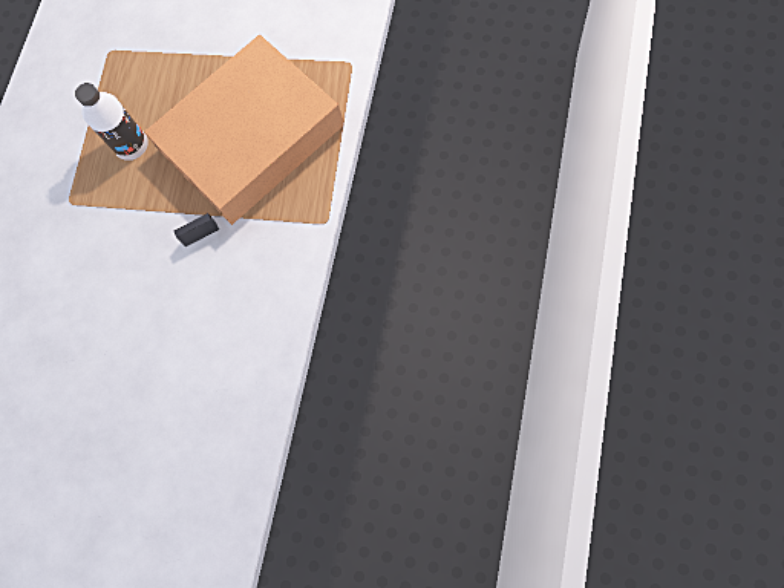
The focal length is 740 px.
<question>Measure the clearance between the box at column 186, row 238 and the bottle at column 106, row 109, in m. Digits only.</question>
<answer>0.16</answer>
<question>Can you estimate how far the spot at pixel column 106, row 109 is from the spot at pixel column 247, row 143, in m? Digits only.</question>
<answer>0.20</answer>
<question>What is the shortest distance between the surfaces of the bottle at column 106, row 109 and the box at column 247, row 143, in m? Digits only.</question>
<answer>0.02</answer>
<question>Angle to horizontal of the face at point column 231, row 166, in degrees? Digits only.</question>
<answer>0</answer>
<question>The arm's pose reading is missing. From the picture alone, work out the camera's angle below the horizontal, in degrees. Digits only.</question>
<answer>72</answer>
